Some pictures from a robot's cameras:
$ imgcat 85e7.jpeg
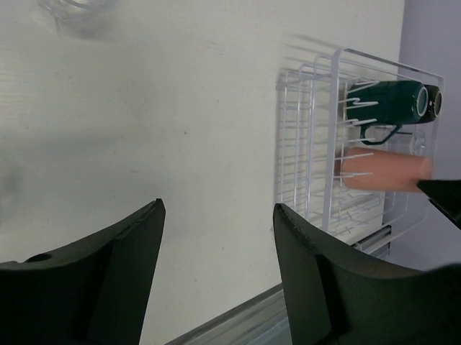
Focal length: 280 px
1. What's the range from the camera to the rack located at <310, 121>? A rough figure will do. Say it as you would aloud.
fifty centimetres
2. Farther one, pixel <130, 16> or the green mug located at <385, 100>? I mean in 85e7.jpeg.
the green mug located at <385, 100>
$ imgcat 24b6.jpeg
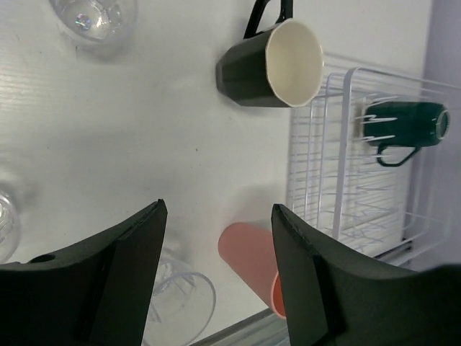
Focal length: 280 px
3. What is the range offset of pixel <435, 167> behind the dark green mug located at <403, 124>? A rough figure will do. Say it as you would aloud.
twenty-three centimetres
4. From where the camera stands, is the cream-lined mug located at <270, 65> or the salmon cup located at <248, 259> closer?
the cream-lined mug
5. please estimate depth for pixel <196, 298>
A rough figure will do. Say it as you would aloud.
forty centimetres
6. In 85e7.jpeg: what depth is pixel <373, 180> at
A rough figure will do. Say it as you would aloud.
fifty centimetres
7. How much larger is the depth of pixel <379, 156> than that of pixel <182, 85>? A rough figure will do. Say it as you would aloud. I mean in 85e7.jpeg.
seventeen centimetres
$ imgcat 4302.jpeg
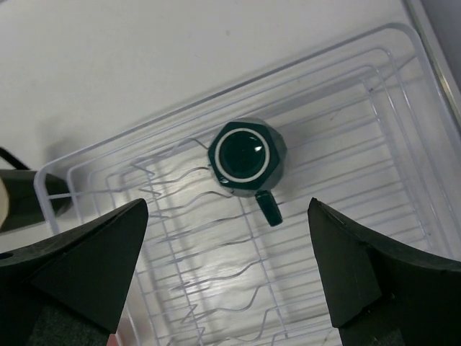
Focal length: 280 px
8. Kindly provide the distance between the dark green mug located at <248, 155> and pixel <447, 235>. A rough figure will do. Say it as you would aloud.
twenty-eight centimetres
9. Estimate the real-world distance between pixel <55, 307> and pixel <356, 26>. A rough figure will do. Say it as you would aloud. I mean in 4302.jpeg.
forty-one centimetres
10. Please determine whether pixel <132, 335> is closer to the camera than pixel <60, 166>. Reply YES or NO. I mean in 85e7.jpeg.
YES
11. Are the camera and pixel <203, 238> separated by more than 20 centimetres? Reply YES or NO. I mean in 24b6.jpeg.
YES
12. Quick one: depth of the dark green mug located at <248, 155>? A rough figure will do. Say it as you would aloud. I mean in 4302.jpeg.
twenty-four centimetres
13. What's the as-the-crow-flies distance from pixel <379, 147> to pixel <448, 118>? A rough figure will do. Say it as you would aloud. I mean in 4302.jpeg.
nine centimetres
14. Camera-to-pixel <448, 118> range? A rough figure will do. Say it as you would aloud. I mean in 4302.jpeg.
thirty-four centimetres
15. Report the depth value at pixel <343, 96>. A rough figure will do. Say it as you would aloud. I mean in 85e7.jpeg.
fifty-four centimetres
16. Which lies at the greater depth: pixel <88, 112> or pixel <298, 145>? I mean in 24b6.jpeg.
pixel <298, 145>
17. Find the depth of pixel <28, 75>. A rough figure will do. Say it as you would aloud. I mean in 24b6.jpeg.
twenty-five centimetres
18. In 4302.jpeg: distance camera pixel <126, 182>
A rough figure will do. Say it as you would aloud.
forty-one centimetres
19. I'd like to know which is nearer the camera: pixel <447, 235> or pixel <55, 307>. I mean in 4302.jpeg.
pixel <55, 307>
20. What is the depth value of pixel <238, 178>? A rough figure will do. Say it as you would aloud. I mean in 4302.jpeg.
twenty-four centimetres
